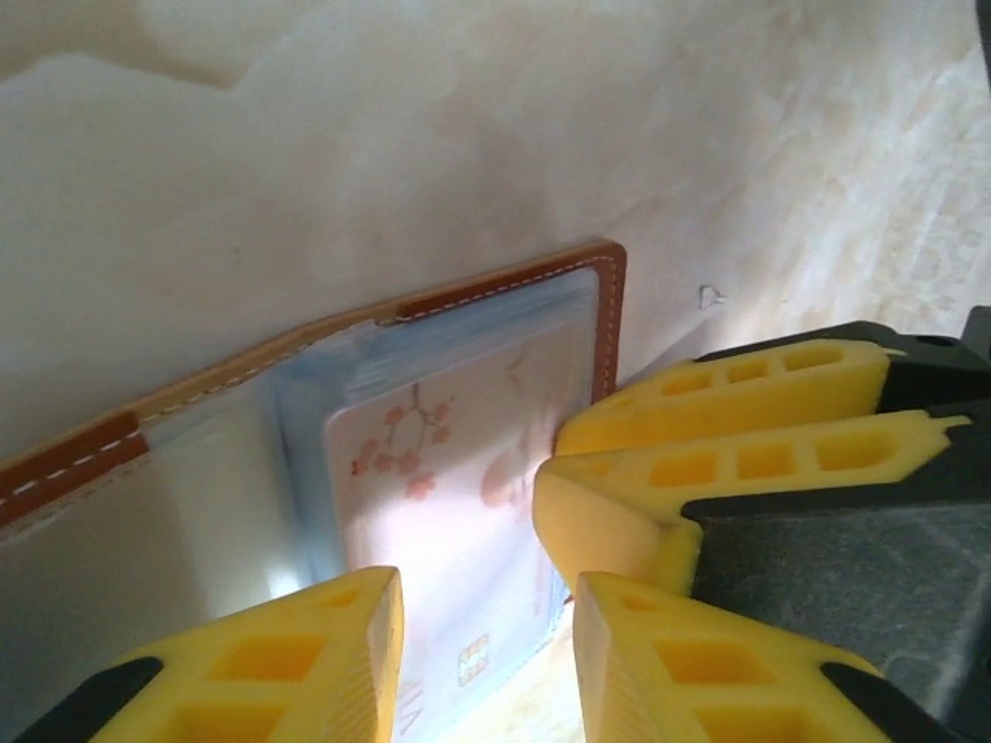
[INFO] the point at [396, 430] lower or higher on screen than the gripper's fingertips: higher
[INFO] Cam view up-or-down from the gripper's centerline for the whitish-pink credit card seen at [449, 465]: up
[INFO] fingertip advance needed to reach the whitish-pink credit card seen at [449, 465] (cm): 2
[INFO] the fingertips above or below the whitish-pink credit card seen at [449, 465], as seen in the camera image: below
